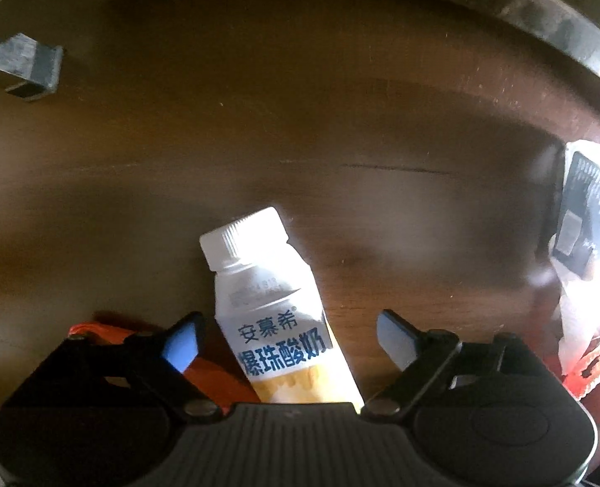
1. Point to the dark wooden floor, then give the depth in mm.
(254,131), 166 millimetres
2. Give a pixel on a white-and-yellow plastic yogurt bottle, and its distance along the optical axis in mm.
(279,318), 130 millimetres
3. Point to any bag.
(208,374)
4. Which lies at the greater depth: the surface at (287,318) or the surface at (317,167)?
The surface at (317,167).
